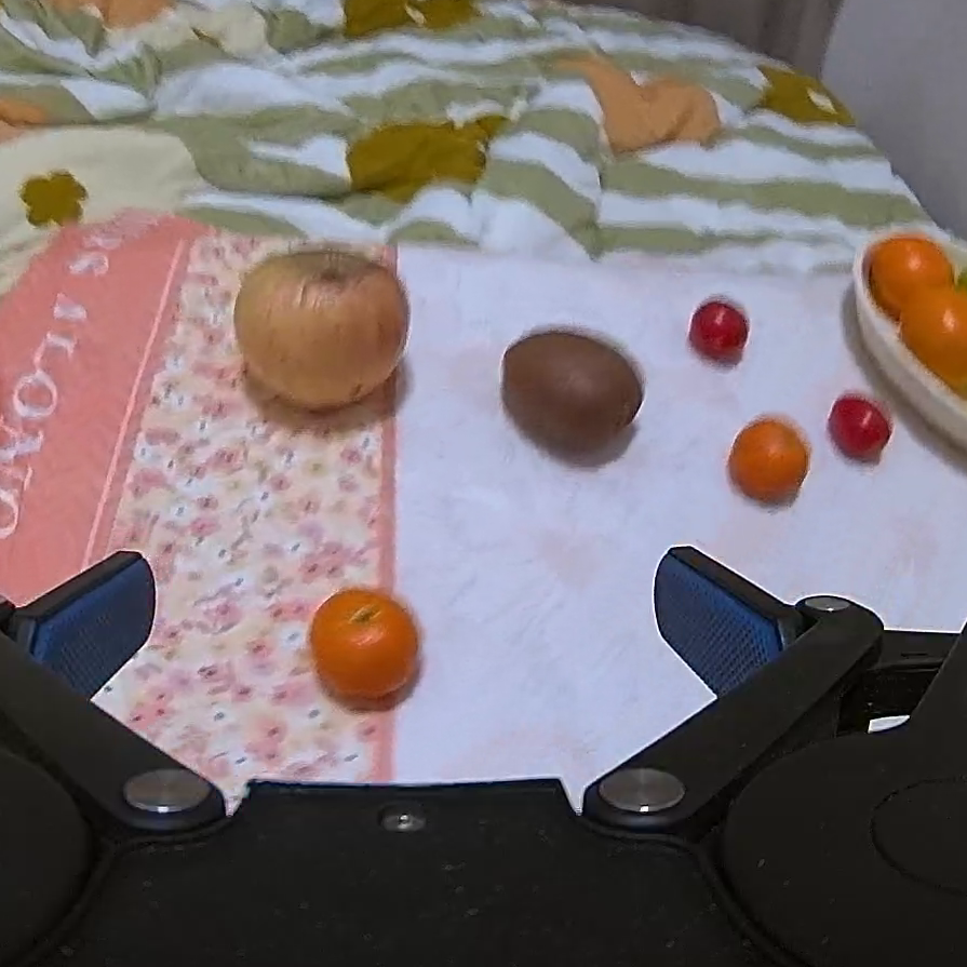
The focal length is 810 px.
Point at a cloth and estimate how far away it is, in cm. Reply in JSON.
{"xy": [109, 425], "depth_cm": 33.0}
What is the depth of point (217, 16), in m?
1.046
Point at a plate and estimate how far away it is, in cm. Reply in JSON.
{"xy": [937, 405], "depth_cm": 35.1}
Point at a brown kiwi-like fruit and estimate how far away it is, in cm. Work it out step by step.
Location: (571, 390)
Edges: (503, 359), (631, 422)
Apparent size = √((631 − 503)² + (422 − 359)²) = 143 px
Physical size ≈ 6.0 cm
Depth = focal length × physical size ÷ apparent size = 810 × 6.0 ÷ 143 = 34.0 cm
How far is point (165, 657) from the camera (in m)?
0.260
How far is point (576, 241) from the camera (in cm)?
75.5
